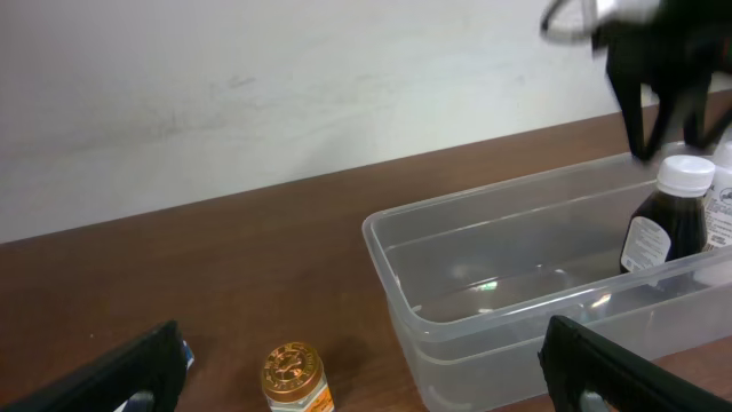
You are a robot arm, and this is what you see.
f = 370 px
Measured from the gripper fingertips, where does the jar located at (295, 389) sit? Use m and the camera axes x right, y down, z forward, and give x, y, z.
[-0.043, 0.078, 0.131]
